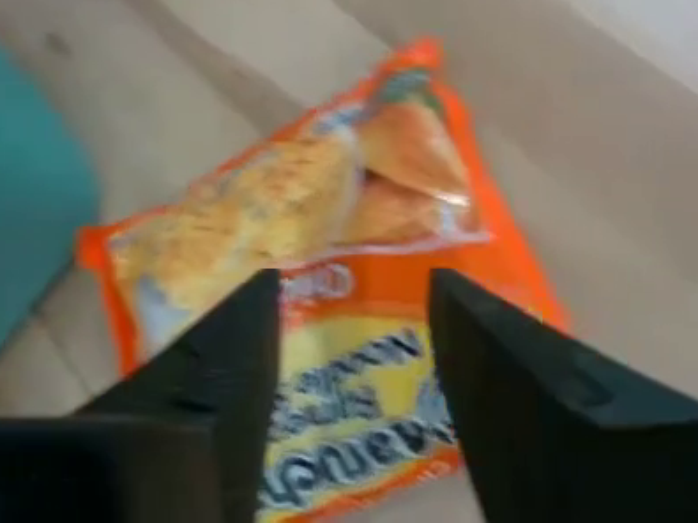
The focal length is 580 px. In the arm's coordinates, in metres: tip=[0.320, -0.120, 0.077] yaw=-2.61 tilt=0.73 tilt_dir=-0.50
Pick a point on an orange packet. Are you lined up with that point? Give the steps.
Orange packet: pixel (317, 241)
Spot straight below the gripper: (452, 318)
Offset right in the image ~ -0.032 m
Offset up in the image ~ 0.021 m
Image right, in the arm's axes = (cos(yaw), sin(yaw)) = (cos(-2.61), sin(-2.61)) = (-0.862, -0.507)
Image up, in the arm's axes = (-sin(yaw), cos(yaw)) = (0.507, -0.862)
Move = offset right * image right + offset up * image up = -0.032 * (-0.862, -0.507) + 0.021 * (0.507, -0.862) = (0.038, -0.002) m
Goal = tip + move = (0.320, -0.120) + (0.038, -0.002) = (0.358, -0.122) m
Distance to move = sqrt(0.038**2 + (-0.002)**2) = 0.038 m
Lined up (within 0.02 m)? 0.038 >= 0.02, so no
